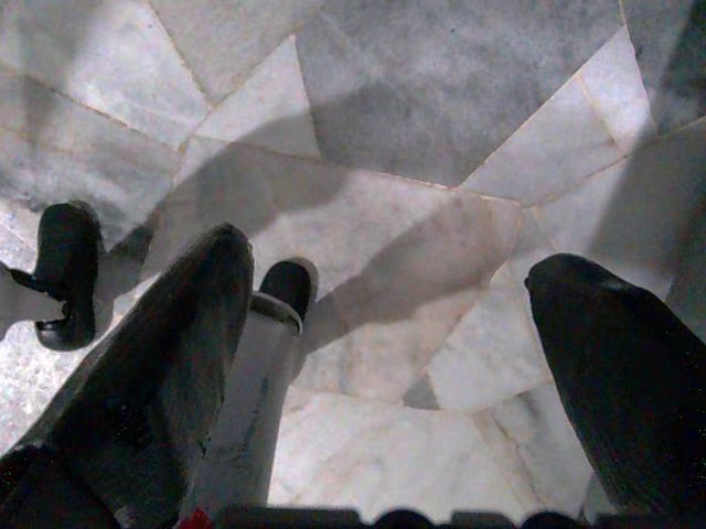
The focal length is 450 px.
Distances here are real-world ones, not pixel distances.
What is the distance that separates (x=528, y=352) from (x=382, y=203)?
30.8 cm

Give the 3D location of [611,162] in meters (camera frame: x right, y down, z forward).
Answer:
(0.370, -0.138, 0.636)

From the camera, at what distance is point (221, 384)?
0.279ft

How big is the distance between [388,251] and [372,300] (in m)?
0.073

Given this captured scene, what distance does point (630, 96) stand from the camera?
631mm

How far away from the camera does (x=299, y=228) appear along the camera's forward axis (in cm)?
62.3

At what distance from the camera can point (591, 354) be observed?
7.7cm

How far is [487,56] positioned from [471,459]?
58.0cm

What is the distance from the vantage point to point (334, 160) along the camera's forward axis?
618mm

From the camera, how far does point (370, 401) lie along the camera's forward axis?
0.646m

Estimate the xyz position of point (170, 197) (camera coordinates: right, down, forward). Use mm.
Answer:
(-249, -84, 609)

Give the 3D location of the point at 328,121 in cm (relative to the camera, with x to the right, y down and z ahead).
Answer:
(-3.4, -18.9, 61.4)

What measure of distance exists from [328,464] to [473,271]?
0.350m

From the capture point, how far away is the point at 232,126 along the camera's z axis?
608mm

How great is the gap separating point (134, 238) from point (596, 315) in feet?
2.074

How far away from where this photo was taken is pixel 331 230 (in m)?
0.626

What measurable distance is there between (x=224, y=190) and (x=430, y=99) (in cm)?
31.0

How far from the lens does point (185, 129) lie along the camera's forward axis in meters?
0.605
